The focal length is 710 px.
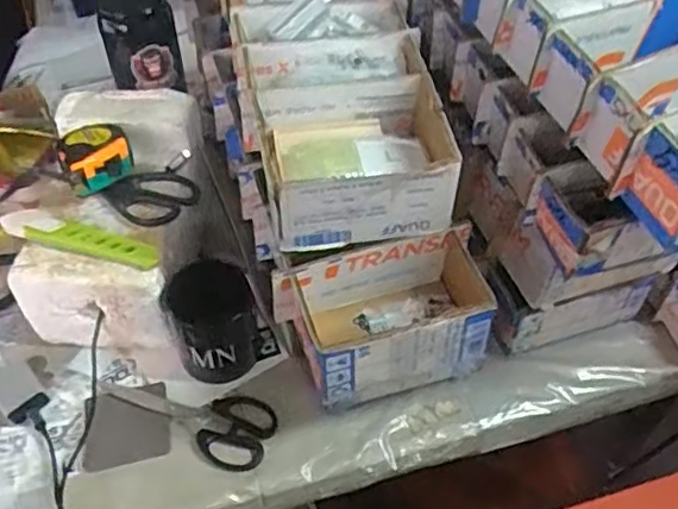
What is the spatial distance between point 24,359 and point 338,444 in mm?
337

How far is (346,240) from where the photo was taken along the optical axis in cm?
60.8

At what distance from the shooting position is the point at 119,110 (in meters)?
0.749

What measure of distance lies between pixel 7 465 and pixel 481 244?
493mm

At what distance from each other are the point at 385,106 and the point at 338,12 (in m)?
0.128

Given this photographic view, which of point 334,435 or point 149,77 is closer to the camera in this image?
point 334,435

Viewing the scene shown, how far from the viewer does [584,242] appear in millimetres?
553

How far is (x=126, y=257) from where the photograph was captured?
0.664 m

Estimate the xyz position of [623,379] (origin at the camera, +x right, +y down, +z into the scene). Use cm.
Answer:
(28.7, 12.6, 71.2)

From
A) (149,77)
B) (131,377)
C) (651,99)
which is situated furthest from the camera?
(149,77)

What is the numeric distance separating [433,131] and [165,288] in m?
0.287

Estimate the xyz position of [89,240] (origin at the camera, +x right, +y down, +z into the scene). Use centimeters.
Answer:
(-23.5, -1.3, 66.8)

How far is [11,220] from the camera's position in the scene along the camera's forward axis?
0.677m

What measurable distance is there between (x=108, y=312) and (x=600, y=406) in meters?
0.495

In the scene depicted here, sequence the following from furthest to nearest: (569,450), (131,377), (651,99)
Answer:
(569,450), (131,377), (651,99)

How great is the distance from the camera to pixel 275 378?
712 millimetres

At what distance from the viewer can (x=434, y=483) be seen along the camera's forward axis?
1.054 metres

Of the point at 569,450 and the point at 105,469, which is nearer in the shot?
the point at 105,469

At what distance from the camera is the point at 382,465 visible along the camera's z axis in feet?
2.149

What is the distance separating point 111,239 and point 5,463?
0.225m

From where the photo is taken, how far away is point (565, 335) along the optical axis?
728 millimetres

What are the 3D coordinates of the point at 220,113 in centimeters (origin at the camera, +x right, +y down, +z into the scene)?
(-13.1, -15.6, 78.3)

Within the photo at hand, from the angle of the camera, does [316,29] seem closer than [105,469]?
No
